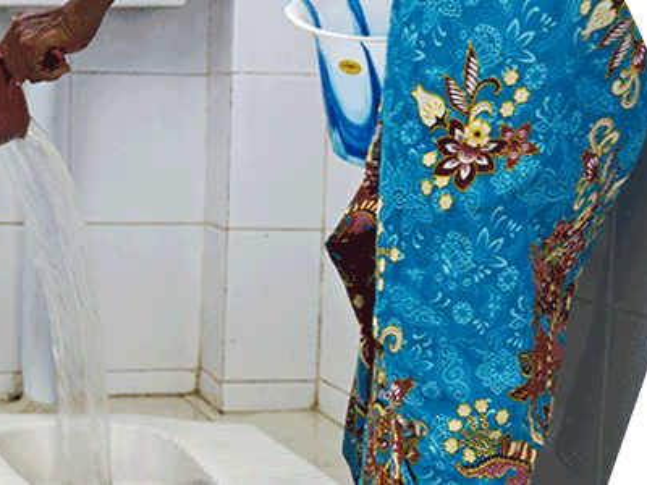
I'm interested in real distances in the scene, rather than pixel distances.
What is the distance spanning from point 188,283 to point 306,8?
3.01ft

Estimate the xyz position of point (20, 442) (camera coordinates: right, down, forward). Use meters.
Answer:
(-0.43, 0.28, 1.40)

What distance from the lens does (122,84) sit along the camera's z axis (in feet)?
5.49

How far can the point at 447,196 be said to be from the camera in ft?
2.34

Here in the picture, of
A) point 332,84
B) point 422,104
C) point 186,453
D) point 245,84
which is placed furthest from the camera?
point 245,84

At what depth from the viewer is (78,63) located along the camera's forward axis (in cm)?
165

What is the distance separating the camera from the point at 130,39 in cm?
167

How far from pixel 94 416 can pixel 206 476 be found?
18cm

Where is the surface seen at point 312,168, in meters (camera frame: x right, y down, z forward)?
(-0.02, -0.12, 1.66)

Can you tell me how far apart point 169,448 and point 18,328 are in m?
0.44

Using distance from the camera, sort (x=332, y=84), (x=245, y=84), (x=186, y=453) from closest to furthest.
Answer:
(x=332, y=84) → (x=186, y=453) → (x=245, y=84)

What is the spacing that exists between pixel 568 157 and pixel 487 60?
93 millimetres

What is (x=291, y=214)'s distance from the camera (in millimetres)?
1662

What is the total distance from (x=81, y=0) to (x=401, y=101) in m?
0.30

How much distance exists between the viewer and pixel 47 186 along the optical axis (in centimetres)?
127

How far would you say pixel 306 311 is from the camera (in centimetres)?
169

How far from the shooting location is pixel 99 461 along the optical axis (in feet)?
4.41

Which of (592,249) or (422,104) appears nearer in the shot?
(422,104)

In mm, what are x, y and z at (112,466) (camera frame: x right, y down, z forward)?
(-301, 320, 1410)

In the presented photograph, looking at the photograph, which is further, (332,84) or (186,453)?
(186,453)

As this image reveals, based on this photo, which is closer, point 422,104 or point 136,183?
point 422,104

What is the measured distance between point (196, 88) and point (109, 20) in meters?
0.19

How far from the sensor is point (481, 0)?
0.70 meters
